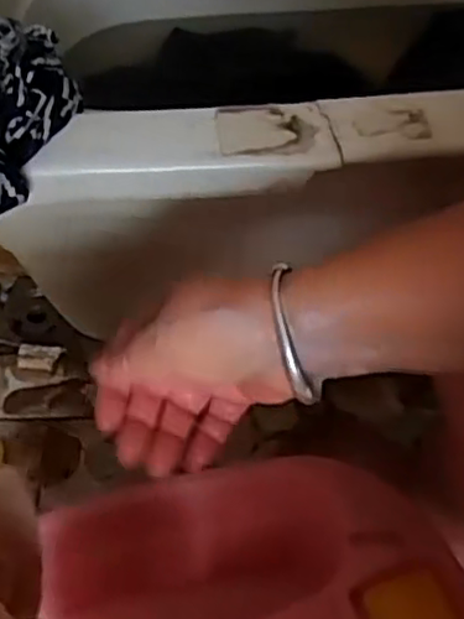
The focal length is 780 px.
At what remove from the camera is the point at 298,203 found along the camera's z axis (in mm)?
620

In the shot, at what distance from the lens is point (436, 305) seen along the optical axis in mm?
350

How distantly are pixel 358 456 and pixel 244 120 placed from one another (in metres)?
0.380

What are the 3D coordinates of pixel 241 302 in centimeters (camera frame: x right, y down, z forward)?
(0.4, -0.4, 36.5)

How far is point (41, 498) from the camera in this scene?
78.8cm

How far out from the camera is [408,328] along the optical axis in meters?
0.355

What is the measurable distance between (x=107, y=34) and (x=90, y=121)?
58.9cm

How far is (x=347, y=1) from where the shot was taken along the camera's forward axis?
3.583ft

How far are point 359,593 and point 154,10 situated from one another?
0.783m

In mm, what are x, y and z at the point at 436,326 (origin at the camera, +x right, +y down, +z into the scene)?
(89, 6, 353)

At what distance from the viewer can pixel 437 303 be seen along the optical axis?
0.349 meters

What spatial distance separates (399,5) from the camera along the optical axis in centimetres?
108.7

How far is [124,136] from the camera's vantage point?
527 millimetres

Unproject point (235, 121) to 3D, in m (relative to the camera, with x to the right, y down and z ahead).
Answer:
(0.003, -0.132, 0.537)

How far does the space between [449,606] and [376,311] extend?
13.63 inches

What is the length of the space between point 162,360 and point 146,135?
0.215m

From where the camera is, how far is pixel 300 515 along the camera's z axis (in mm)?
696

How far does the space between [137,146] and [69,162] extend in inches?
1.88
